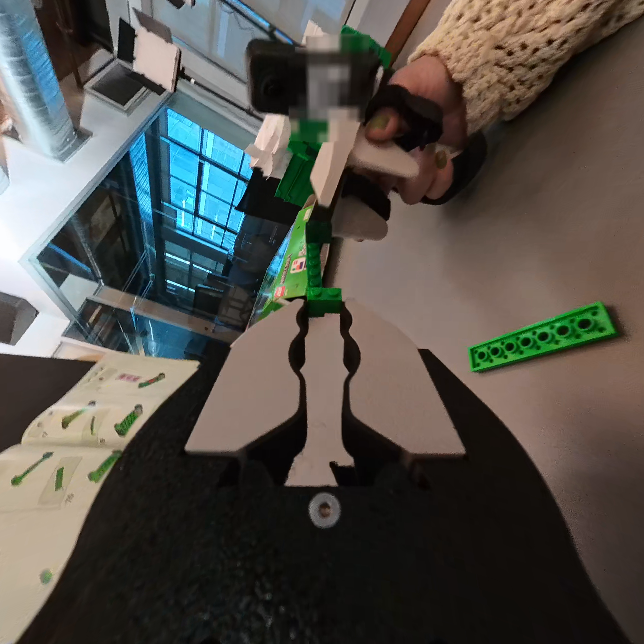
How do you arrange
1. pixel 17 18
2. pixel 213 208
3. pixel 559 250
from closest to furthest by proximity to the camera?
pixel 559 250
pixel 17 18
pixel 213 208

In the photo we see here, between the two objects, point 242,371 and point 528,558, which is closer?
point 528,558

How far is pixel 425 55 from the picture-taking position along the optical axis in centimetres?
19.7

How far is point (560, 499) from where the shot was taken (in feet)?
0.36

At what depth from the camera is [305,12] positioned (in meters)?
2.93

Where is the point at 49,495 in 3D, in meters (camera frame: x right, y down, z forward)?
(-0.337, 0.215, 0.334)

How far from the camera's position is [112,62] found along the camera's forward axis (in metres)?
3.13

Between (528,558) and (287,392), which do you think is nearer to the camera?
(528,558)

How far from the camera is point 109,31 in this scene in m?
3.02

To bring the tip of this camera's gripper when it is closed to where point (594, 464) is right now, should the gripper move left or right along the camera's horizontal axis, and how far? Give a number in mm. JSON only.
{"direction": "right", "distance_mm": 105}

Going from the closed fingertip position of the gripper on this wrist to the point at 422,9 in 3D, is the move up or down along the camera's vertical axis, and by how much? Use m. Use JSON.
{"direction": "up", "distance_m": 0.597}

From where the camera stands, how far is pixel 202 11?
3.02 metres

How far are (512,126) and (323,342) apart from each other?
299 millimetres

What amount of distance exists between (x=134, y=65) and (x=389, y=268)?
217.7 centimetres

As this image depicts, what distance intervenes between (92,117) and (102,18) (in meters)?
1.15

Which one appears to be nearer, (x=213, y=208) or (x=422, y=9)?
(x=422, y=9)

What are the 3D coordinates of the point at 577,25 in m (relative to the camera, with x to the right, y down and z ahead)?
(0.144, -0.167, 0.152)

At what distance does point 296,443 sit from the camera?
7.3cm

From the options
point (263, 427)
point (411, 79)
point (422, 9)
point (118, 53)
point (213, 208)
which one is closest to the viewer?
point (263, 427)

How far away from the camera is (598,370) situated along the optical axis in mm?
113

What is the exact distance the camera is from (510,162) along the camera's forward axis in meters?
0.20

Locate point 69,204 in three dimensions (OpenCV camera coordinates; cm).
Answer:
(-229.3, -106.6, 245.1)

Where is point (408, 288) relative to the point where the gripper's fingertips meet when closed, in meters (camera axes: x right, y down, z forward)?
(0.082, -0.023, 0.111)

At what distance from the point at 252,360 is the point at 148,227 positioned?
5713mm

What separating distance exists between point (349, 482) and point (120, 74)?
15.713 feet

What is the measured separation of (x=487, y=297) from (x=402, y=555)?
6.67 inches

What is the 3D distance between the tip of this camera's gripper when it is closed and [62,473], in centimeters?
44.6
